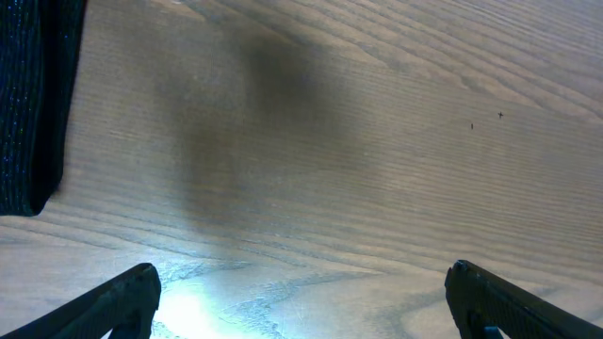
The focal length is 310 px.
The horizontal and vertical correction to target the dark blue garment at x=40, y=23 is 16.4 cm to the left and 7.1 cm up.
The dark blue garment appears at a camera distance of 19.0 cm.
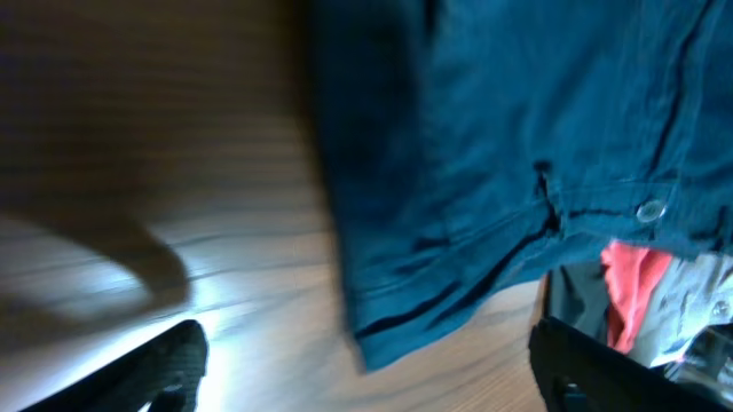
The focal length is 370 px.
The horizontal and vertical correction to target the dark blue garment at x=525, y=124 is 6.7 cm to the right and 3.4 cm up.
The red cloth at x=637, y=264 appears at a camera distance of 26.3 cm.
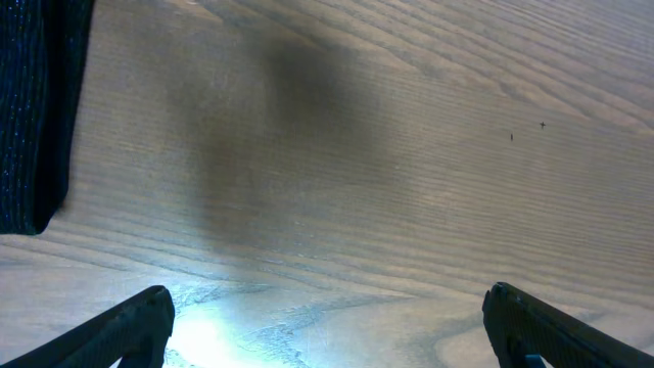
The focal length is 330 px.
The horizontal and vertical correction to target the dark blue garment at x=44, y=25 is 16.4 cm to the left and 7.1 cm up.
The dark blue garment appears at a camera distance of 18.9 cm.
